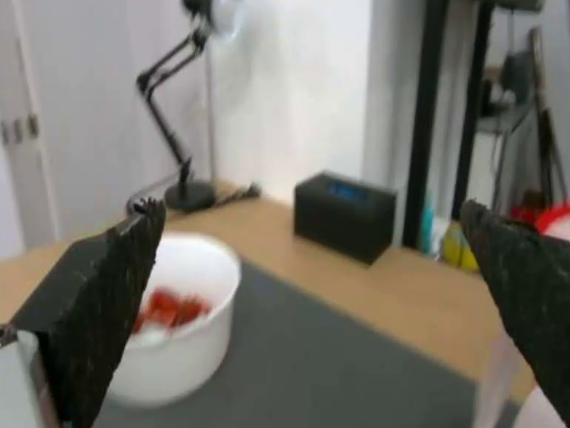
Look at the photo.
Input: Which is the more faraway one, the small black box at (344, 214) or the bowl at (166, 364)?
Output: the small black box
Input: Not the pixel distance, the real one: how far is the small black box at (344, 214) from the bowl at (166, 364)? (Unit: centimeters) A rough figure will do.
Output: 44 cm
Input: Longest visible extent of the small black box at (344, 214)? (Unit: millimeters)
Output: 224 mm
